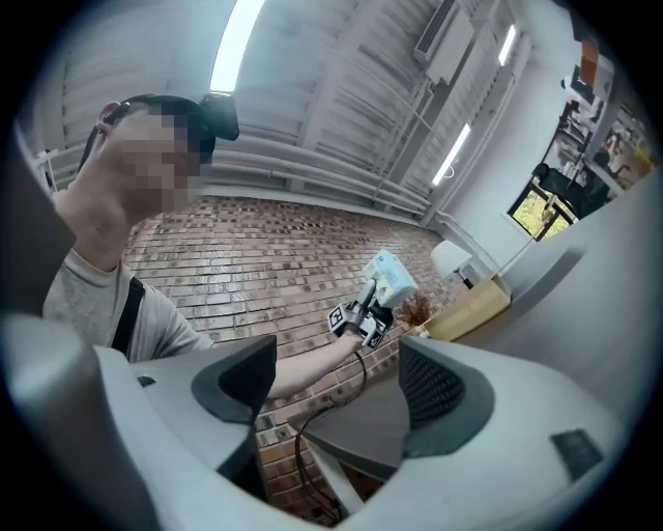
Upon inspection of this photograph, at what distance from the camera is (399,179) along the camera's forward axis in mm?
2088

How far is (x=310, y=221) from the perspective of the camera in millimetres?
1312

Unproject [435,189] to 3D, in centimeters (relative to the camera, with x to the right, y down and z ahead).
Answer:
(194.9, -140.0, 249.7)

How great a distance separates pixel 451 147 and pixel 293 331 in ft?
11.464

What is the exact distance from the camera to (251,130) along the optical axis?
1.220 meters

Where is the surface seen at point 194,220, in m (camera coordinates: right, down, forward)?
(-0.938, -0.289, 0.836)

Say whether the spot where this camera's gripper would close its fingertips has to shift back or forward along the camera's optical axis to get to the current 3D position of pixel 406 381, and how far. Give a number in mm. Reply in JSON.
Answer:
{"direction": "back", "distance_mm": 34}

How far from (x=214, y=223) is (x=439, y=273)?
4.500 feet

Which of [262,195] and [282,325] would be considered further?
[262,195]

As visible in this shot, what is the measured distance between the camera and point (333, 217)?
1.521 m

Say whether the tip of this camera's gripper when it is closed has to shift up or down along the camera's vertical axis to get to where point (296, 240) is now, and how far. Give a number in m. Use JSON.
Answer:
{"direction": "up", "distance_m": 0.213}

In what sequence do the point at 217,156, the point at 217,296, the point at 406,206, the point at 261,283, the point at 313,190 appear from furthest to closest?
1. the point at 406,206
2. the point at 313,190
3. the point at 217,156
4. the point at 261,283
5. the point at 217,296

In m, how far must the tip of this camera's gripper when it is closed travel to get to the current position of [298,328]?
0.605

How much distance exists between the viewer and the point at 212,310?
54.7cm

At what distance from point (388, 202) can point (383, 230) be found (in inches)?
23.20

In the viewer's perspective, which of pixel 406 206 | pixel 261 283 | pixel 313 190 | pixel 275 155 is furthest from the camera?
pixel 406 206

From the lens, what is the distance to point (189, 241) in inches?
28.24

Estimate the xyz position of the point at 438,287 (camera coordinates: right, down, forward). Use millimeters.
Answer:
(1011, 236, 1320)

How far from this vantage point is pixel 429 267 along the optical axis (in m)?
1.552

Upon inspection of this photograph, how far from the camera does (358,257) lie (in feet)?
3.890

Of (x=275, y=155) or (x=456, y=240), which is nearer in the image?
(x=275, y=155)

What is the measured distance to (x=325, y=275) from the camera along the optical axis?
3.056 feet

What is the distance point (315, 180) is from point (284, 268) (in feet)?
3.548

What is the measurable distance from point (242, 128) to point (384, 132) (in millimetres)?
1751

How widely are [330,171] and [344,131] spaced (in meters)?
0.602

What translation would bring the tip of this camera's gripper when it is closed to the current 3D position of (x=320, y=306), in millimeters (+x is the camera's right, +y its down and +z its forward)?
(-54, 165, 661)

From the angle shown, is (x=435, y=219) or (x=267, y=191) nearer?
(x=267, y=191)
